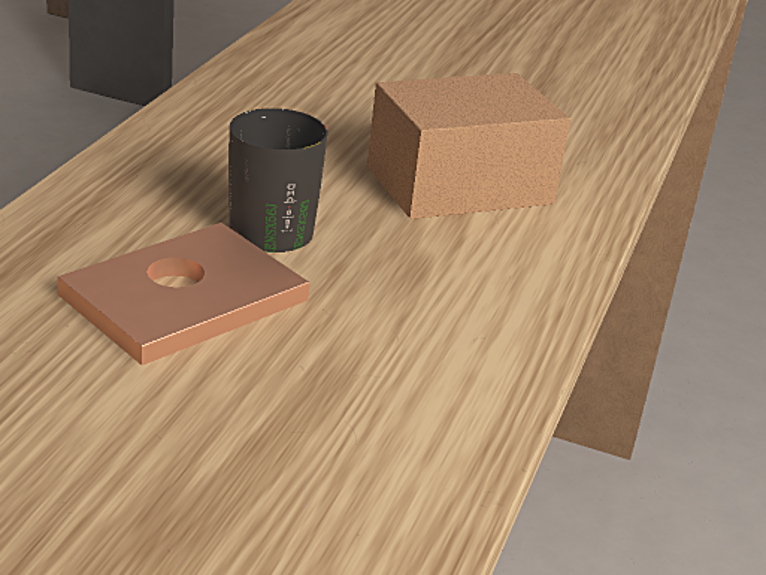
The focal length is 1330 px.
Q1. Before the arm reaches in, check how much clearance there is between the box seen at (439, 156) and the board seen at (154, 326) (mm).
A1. 178

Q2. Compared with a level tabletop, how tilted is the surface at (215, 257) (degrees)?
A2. 0

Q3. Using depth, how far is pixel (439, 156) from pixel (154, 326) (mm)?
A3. 353

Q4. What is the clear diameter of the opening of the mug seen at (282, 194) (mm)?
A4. 86

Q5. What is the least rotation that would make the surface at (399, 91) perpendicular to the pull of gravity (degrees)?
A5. 1

